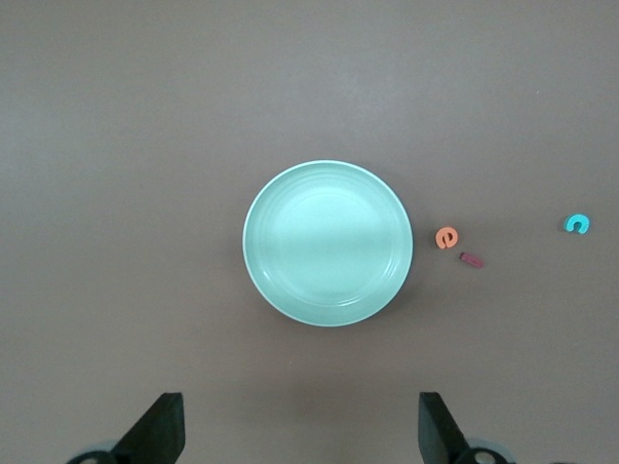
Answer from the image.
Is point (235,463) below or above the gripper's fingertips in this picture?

In the picture, point (235,463) is below the gripper's fingertips.

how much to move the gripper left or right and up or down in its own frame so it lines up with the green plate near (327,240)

Move the gripper 10 millimeters to the right and 46 millimeters up.

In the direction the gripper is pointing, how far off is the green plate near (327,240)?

323 millimeters more.

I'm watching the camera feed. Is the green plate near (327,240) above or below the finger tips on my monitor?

The green plate near (327,240) appears above the finger tips in the image.

